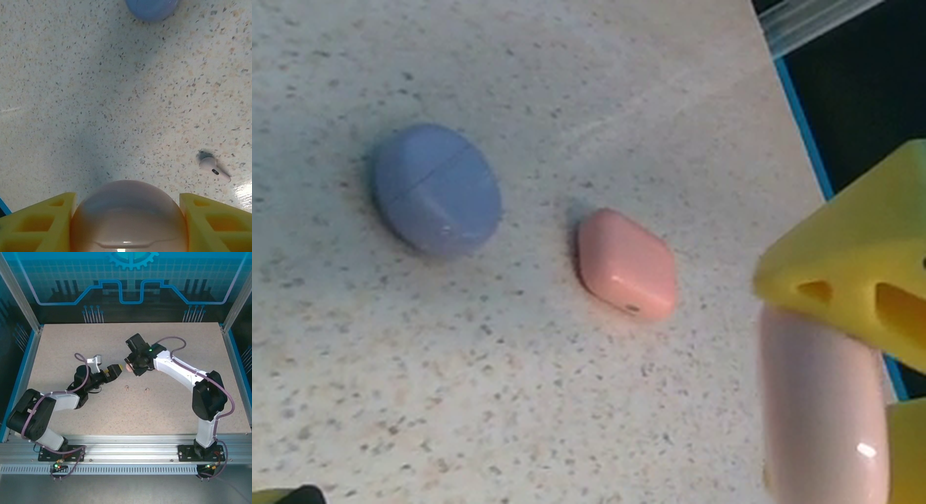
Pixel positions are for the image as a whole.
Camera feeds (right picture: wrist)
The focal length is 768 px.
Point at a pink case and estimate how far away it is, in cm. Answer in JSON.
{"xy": [820, 422], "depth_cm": 12.4}
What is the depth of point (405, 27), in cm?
31.1
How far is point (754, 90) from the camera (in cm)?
67.7
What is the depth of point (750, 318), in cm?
48.3
